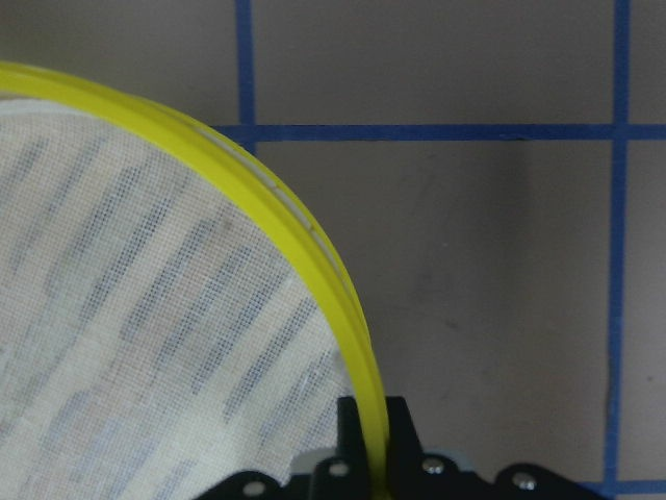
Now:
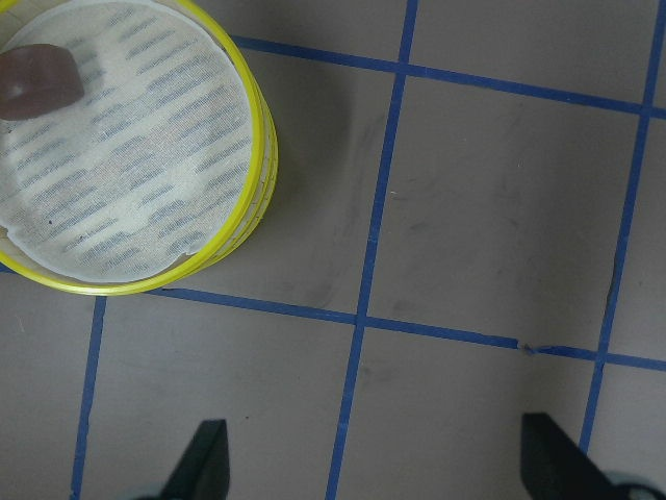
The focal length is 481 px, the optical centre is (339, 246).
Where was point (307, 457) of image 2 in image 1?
out of view
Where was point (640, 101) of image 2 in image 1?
[609, 120]
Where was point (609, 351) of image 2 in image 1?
[620, 478]
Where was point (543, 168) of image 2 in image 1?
[481, 240]
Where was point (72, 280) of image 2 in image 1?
out of view
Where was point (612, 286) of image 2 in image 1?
[609, 391]
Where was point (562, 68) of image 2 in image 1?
[484, 91]
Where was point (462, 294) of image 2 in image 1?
hidden
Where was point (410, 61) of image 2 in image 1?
[257, 121]
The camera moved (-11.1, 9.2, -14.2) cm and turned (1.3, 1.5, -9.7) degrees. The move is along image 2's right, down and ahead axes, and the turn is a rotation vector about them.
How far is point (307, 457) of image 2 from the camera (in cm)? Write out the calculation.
In image 1: out of view, so can't triangulate
Depth ≈ 46.5 cm
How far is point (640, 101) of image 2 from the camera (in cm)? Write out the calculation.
In image 1: (609, 120)
Lens distortion: small
Corrected for the turn = (609, 120) rotated by (-1.3, -1.5, 9.7) degrees = (608, 179)
Parallax in y = 179 - 101 = 78 px
Pixels from centre = 179 - 246 = -67 px
Depth = (focal length × move down - pixels from centre × move ahead) / parallax = (481 × 9.2 - (-67) × (-14.2)) / 78 = (4425.2 - 951.4) / 78 = 3473.8 / 78 = 44.5 cm
